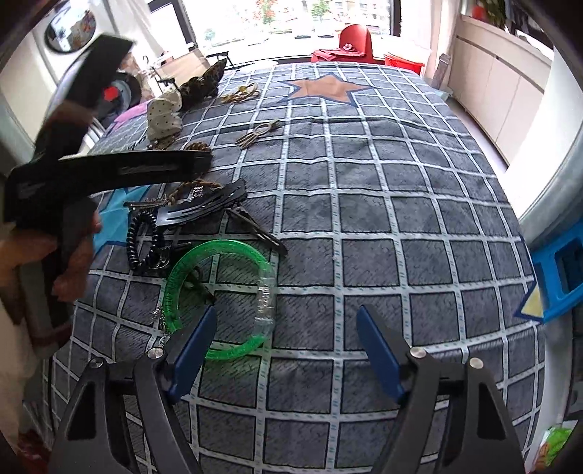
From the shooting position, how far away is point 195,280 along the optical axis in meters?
0.144

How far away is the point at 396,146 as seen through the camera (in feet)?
0.650

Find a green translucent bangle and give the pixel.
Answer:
(218, 296)

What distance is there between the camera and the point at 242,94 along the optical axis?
11.80 inches

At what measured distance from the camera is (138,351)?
12.3cm

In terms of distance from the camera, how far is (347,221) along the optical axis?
0.522 ft

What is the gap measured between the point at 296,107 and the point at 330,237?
7.75 inches

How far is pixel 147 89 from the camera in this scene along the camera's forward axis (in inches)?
50.81

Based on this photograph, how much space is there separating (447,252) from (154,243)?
0.749ft

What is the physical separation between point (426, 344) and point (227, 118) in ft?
1.043

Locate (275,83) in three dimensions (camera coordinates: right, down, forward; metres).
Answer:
(-0.026, -0.259, 0.315)

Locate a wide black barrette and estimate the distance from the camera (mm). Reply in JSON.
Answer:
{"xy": [204, 205], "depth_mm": 169}

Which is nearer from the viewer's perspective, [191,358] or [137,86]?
[191,358]

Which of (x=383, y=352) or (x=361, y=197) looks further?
(x=361, y=197)

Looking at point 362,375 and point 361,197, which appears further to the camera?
point 361,197

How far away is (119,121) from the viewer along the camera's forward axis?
0.408 meters

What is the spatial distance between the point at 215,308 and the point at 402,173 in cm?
18.5

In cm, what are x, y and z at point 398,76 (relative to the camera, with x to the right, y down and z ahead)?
(20.4, -30.7, 31.1)

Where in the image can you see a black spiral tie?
[144,237]

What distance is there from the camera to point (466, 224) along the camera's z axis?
0.146m
